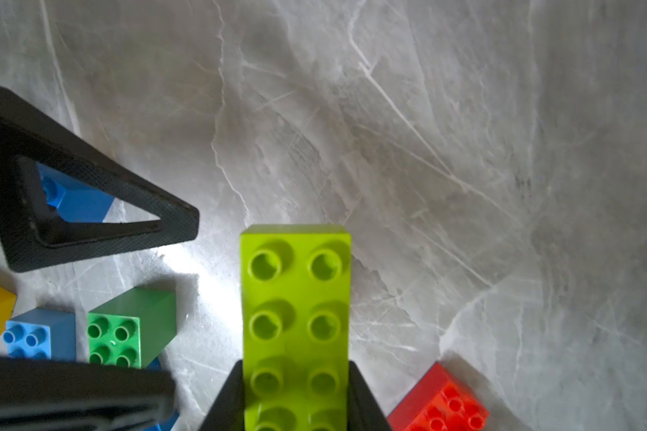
The lateral and vertical move bringing the gripper in line with the lime long brick seen at [295, 258] is 0 cm left and 5 cm up.
From where the picture was taken, the lime long brick seen at [295, 258] is about 7 cm away.
